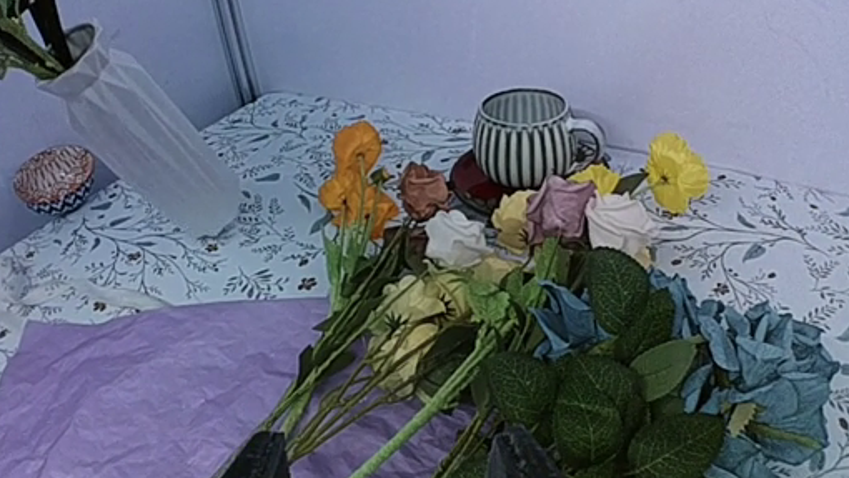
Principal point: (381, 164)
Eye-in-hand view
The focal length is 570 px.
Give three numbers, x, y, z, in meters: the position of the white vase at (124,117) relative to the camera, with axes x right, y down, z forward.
(-0.208, -0.037, 0.427)
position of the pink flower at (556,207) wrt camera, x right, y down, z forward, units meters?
(0.105, 0.026, 0.327)
